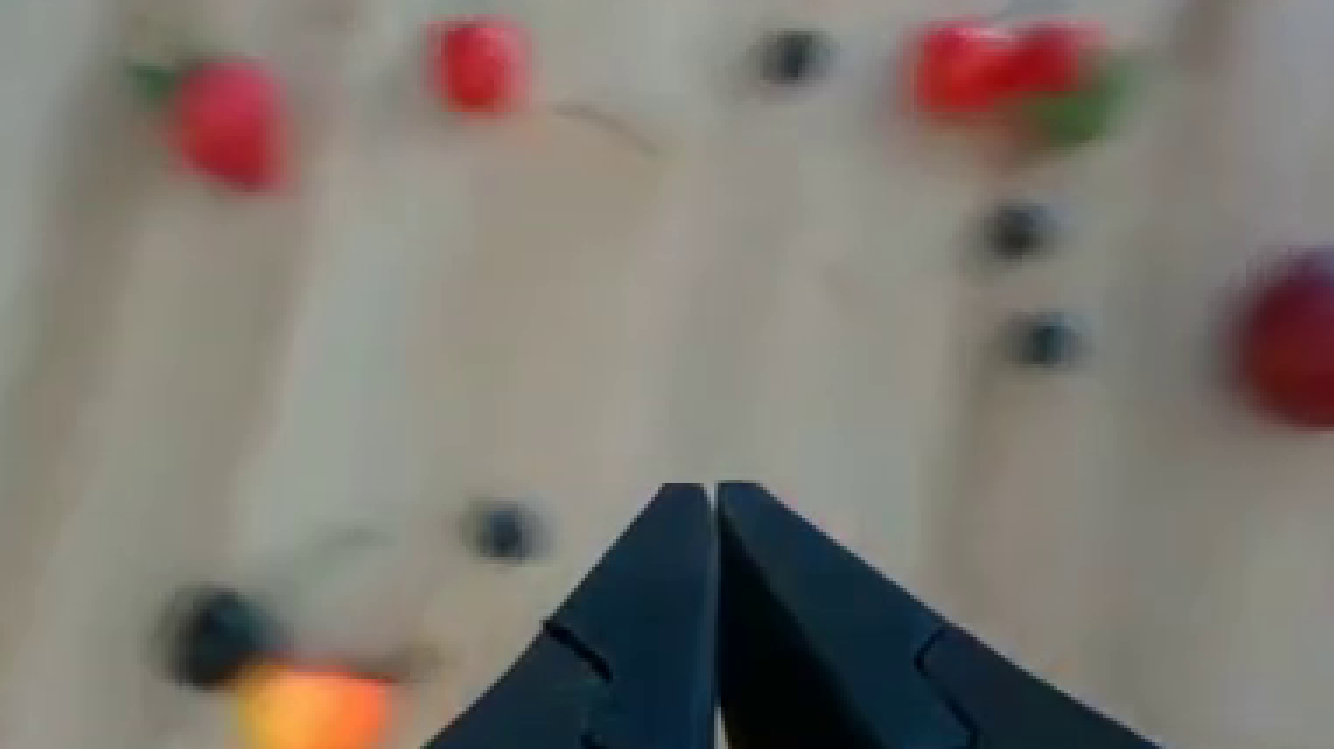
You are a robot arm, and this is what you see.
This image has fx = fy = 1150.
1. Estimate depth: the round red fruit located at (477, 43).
~30.4 centimetres
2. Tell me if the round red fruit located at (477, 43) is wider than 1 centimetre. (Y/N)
Y
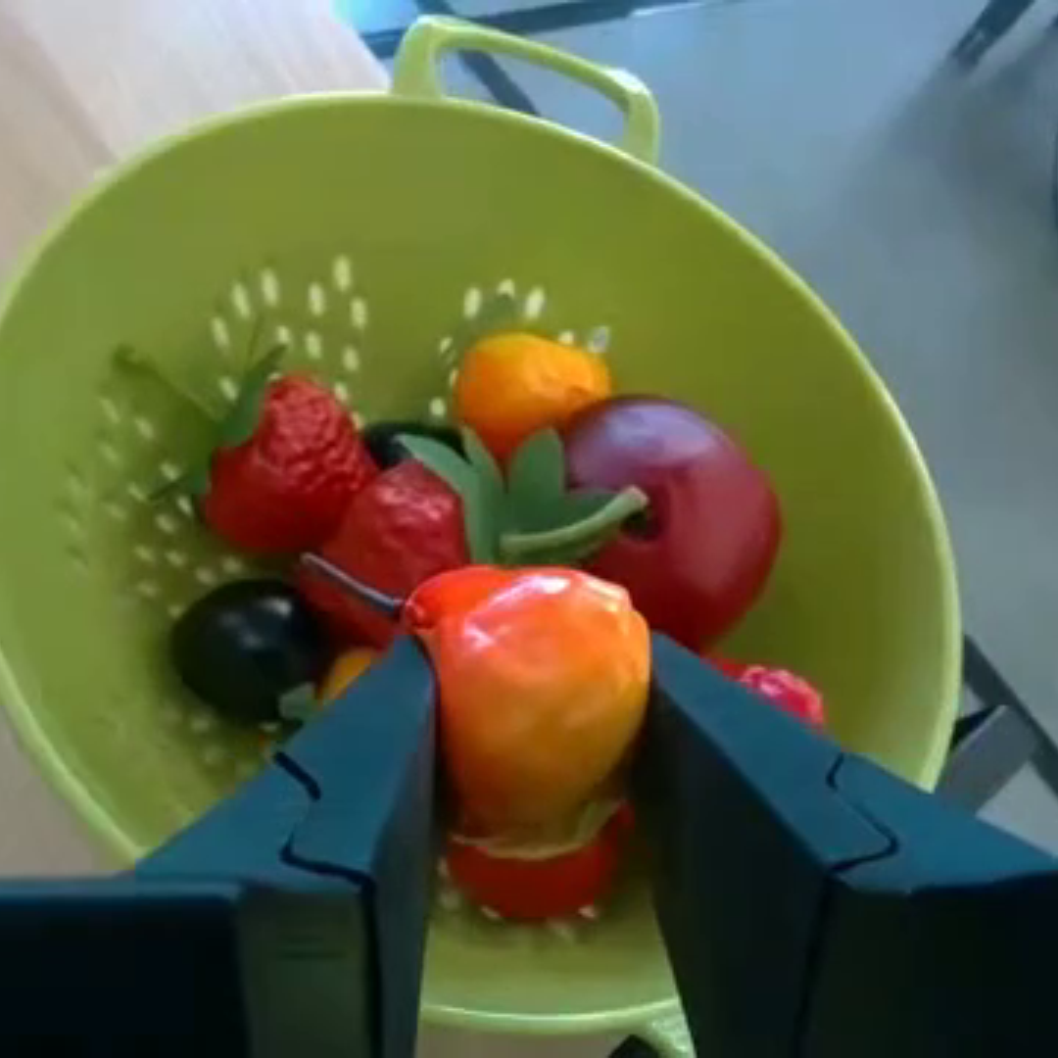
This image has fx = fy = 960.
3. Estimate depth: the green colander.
~17.7 centimetres
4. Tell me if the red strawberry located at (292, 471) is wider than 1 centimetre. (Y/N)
Y
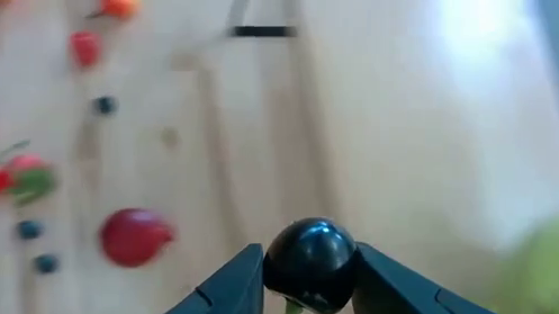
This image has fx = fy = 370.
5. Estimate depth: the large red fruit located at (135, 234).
~27.5 centimetres
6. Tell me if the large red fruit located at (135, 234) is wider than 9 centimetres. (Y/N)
N
